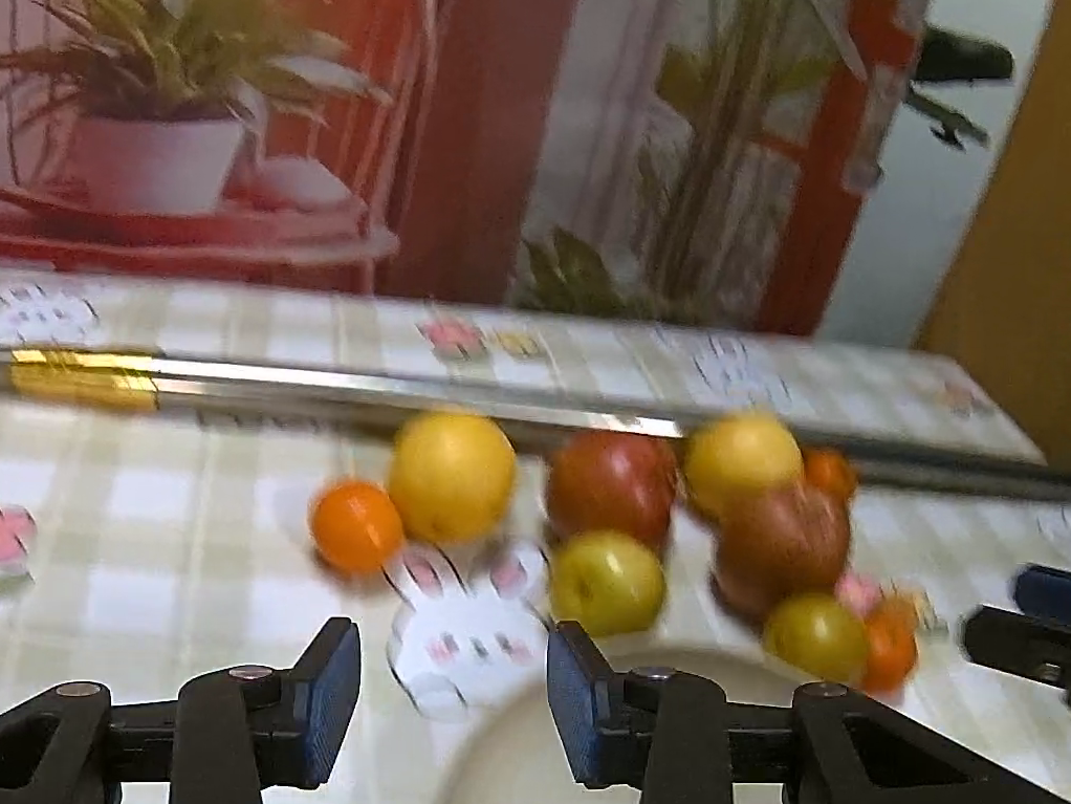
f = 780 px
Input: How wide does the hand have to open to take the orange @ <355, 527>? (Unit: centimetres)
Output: 3.5 cm
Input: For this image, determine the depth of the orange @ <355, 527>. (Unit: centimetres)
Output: 29.0 cm
